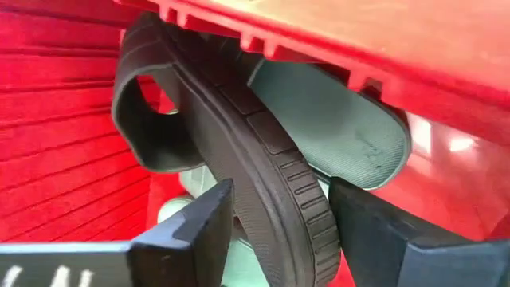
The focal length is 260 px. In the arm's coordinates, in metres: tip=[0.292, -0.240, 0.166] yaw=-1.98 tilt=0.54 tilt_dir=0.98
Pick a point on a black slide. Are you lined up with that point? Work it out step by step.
Black slide: pixel (263, 172)
Going straight down, the gripper lands at: (285, 187)
Offset right in the picture ~ -0.001 m
Offset up in the picture ~ 0.013 m
Picture right, in the arm's axes = (cos(yaw), sin(yaw)) = (cos(-1.98), sin(-1.98)) = (-0.398, -0.917)
Picture up, in the arm's axes = (-sin(yaw), cos(yaw)) = (0.917, -0.398)
Move = offset right * picture right + offset up * picture up = -0.001 * (-0.398, -0.917) + 0.013 * (0.917, -0.398) = (0.012, -0.004) m
New position = tip + move = (0.292, -0.240) + (0.012, -0.004) = (0.304, -0.244) m
Distance to move = sqrt(0.012**2 + (-0.004)**2) = 0.013 m
Lined up (within 0.02 m)? 0.013 < 0.02, so yes
